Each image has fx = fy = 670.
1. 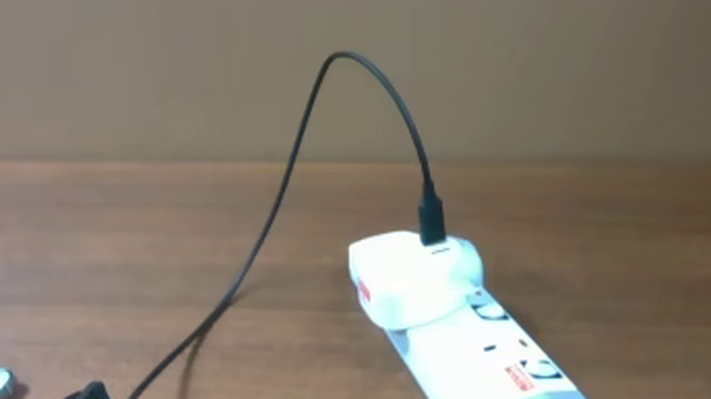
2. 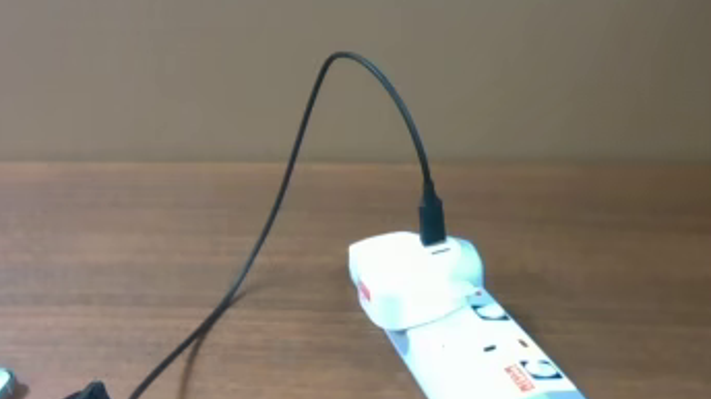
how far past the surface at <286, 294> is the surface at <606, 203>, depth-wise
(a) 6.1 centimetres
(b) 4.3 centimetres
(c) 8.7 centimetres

c

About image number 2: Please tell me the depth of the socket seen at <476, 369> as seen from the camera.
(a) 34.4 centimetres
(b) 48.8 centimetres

a

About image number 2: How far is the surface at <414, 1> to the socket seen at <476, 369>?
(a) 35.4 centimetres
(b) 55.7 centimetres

a

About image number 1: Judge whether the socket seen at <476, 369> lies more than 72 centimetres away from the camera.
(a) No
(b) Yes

a

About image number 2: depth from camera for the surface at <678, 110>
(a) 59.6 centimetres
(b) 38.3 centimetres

a

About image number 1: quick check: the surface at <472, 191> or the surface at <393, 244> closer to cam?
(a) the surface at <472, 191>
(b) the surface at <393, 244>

b

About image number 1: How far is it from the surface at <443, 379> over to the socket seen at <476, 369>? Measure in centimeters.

1.8 centimetres

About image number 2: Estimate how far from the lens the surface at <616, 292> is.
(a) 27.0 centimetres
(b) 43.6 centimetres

b

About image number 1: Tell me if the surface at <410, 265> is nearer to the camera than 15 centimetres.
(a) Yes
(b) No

b

